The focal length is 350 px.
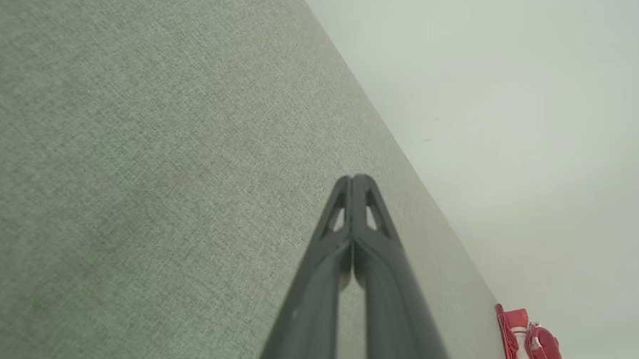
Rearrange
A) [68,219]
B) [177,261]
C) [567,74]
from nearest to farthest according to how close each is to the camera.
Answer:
[68,219] < [177,261] < [567,74]

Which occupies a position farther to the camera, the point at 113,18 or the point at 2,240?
the point at 113,18

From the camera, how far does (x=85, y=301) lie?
149 millimetres

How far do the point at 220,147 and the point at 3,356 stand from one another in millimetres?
148

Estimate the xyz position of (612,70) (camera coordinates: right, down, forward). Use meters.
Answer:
(0.478, -0.179, 0.517)

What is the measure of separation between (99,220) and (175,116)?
7.9 centimetres

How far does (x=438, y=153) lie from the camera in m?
0.668

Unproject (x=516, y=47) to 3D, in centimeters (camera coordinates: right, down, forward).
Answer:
(32.2, -21.7, 53.7)

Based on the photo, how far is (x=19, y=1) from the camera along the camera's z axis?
0.168m

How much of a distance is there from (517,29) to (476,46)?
2.60 inches

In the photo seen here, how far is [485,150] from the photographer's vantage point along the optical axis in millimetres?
643

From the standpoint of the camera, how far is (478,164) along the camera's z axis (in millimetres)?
662

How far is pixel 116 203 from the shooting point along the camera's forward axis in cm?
17.2

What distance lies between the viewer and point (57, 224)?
15.0 centimetres

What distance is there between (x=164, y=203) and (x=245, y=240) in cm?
5.7

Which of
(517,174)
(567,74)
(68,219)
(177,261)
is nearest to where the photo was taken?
(68,219)

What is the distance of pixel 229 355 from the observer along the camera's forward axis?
0.629 feet

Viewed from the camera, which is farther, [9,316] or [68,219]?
[68,219]

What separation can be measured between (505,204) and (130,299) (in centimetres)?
71.1

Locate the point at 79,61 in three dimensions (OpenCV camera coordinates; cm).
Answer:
(-12.1, -6.0, 18.1)

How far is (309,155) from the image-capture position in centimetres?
32.5

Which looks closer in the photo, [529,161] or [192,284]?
[192,284]

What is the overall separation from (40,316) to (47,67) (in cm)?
11.1
